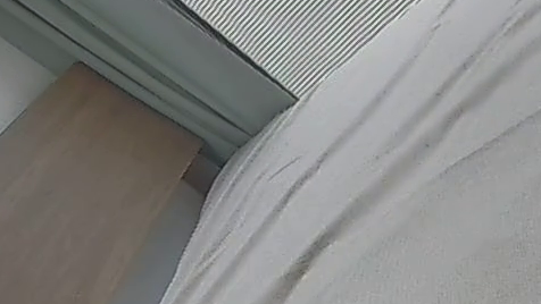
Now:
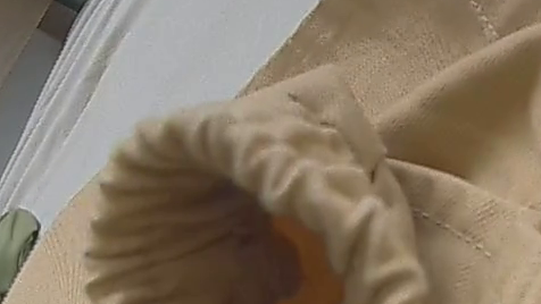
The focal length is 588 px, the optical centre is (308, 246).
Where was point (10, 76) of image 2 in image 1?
[155, 222]
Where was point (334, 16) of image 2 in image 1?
out of view
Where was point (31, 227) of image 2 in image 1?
out of view
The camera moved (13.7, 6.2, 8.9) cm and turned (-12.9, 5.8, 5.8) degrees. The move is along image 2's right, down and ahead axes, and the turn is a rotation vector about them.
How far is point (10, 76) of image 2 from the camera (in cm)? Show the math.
Same point in image 1: (155, 222)
Lens distortion: too large to triangulate
Estimated depth: about 115.2 cm
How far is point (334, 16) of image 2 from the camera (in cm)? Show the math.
Same point in image 1: out of view, so can't triangulate
Estimated depth: about 15.4 cm
